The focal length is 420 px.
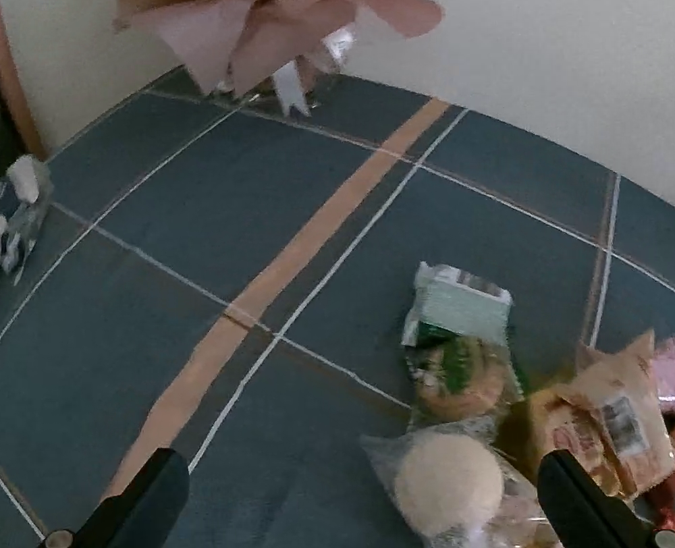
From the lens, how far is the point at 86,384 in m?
0.249

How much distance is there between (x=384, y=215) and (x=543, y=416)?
20.5cm

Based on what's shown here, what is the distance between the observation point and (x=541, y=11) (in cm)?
34.4

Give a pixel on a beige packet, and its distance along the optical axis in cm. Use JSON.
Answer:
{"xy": [615, 424], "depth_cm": 18.1}

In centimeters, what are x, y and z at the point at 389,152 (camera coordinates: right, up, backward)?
(5.0, 12.3, -40.2)

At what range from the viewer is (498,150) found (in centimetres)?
41.7

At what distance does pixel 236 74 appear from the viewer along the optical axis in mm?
336

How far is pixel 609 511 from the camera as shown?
2.44 inches

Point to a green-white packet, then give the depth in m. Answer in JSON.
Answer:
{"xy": [457, 310], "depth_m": 0.259}

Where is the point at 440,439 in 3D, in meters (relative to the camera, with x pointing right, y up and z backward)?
(0.054, -0.086, -0.202)

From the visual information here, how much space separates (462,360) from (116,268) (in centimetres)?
27.6

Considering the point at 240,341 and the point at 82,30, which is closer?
the point at 240,341

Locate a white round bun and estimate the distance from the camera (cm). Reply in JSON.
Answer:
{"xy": [447, 482], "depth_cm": 18.3}

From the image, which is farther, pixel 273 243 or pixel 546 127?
pixel 546 127

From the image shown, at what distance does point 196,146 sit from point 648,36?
1.632 feet

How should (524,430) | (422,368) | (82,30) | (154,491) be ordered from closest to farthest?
(154,491) < (524,430) < (422,368) < (82,30)

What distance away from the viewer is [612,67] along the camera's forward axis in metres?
0.340

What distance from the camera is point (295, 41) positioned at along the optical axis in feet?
0.990

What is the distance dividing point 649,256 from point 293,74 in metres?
0.400

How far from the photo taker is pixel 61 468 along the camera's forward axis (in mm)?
210
